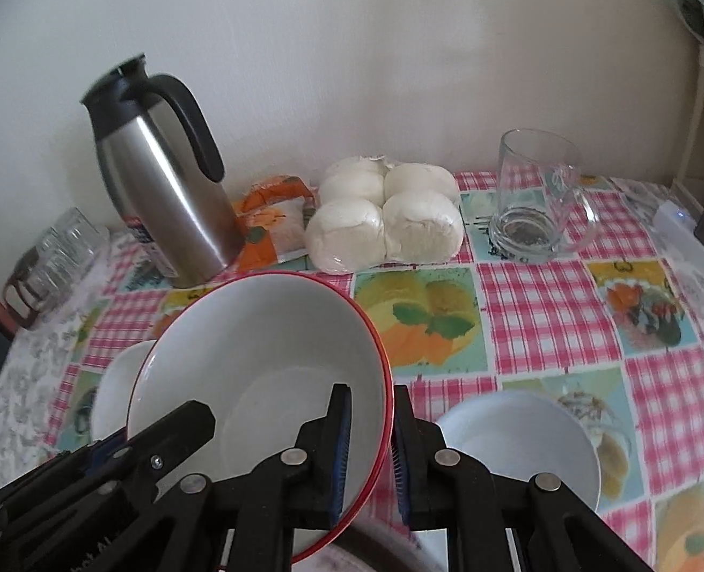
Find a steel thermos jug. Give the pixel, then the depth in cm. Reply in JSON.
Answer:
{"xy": [161, 180], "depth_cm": 28.8}

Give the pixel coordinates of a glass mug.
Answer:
(542, 196)

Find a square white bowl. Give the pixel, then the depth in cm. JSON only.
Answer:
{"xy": [111, 389], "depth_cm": 23.0}

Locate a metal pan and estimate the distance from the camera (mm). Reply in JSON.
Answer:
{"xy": [412, 551], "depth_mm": 124}

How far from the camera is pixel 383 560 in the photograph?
12.6 centimetres

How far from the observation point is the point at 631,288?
25.1cm

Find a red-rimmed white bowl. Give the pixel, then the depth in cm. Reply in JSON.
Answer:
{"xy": [273, 352], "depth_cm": 16.1}

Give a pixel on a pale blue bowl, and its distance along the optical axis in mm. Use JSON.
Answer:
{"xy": [520, 444], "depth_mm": 169}

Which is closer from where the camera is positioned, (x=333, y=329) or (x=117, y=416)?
(x=333, y=329)

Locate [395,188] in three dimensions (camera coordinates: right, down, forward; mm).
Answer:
(41, -95, 307)

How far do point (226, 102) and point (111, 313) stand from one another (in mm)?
342

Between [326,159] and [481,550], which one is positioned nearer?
[481,550]

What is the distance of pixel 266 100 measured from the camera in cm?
40.0

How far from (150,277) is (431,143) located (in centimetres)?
44.7

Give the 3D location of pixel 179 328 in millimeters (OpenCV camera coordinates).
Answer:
(-80, 18, 137)

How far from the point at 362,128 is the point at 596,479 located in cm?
46.7

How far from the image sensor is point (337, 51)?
34.8 centimetres

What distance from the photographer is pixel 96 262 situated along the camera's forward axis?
1.525ft

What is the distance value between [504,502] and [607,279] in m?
0.312

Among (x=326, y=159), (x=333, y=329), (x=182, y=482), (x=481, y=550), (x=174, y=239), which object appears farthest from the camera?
(x=326, y=159)

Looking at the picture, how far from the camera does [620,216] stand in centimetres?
31.6

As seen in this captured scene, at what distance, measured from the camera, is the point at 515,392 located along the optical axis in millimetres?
171

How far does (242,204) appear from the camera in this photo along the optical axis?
41.0cm
